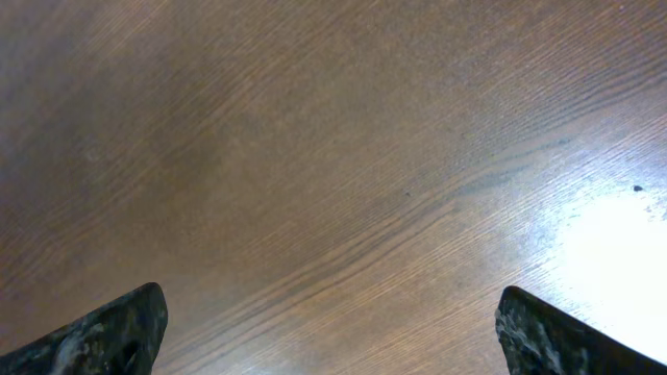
Query: In this picture, how far from the camera is the spot at (567,323)?
A) 7.1 cm B) 13.7 cm C) 26.4 cm
Result: A
Query: Can you tell me which is farther away, the spot at (94,167) or the spot at (588,202)?
A) the spot at (94,167) B) the spot at (588,202)
Result: A
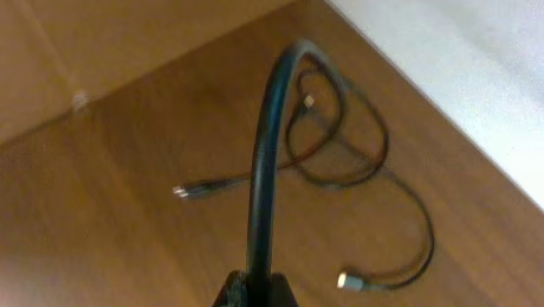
Query: In this picture, how far from the camera is the spot at (185,218)?
A) 46.3 cm B) 93.6 cm C) 189.2 cm D) 382.4 cm
Result: A
Query: Can you tell me which is farther away, the spot at (59,267) or the spot at (539,206)?
A) the spot at (59,267) B) the spot at (539,206)
Result: B
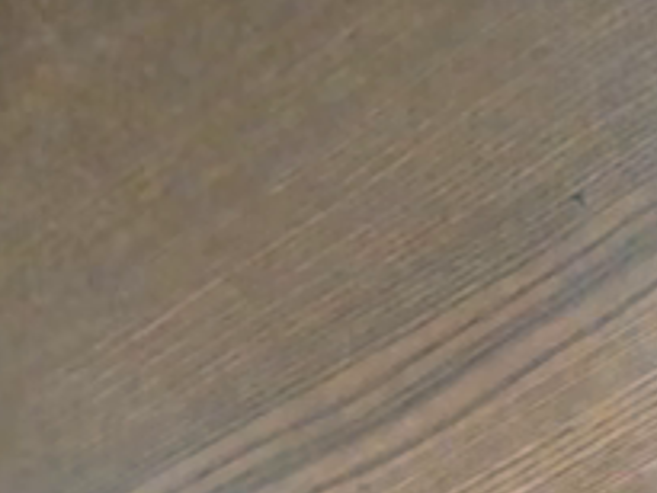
Query: In this picture, how far from the camera is the spot at (405,65)?
A) 27.5 cm B) 10.2 cm C) 16.8 cm D) 45.2 cm
Result: A
